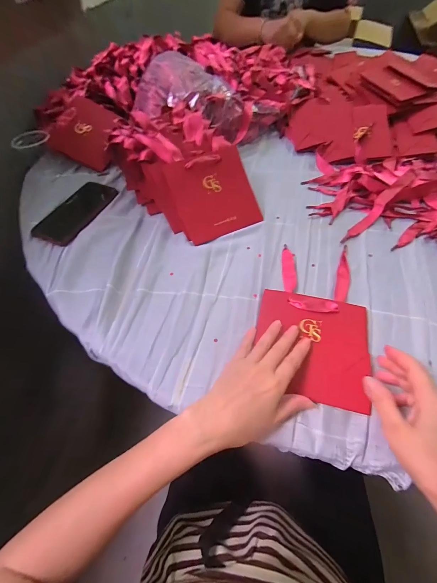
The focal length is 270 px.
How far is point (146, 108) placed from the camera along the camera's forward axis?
2.038ft

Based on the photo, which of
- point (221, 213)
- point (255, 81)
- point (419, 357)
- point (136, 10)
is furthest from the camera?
point (136, 10)

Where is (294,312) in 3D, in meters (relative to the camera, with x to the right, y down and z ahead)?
(0.104, 0.029, 0.371)

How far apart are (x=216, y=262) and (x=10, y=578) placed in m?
0.393

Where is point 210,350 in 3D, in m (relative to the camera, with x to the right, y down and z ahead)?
(-0.011, 0.077, 0.355)

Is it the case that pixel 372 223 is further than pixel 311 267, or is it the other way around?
pixel 372 223

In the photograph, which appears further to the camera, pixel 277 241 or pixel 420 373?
pixel 277 241

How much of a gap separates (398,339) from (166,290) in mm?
323

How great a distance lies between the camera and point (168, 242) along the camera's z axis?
46.7cm

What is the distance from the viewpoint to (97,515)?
0.238 meters

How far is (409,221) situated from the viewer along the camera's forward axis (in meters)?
0.472

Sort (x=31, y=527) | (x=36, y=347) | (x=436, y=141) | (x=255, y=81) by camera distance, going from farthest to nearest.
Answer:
(x=36, y=347)
(x=255, y=81)
(x=436, y=141)
(x=31, y=527)

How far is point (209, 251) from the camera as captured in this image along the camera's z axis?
0.449 meters

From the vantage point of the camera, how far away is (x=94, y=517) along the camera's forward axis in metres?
0.238

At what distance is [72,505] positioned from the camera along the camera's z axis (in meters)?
0.253

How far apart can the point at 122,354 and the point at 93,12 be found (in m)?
1.032

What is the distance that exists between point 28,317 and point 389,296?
0.798 metres

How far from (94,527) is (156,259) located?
331 millimetres

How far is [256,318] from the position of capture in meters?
0.375

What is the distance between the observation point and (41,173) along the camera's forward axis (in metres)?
0.591

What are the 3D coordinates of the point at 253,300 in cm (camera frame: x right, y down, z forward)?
(5.0, 1.3, 39.3)

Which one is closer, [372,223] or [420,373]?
[420,373]

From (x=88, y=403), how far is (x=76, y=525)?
0.798 m
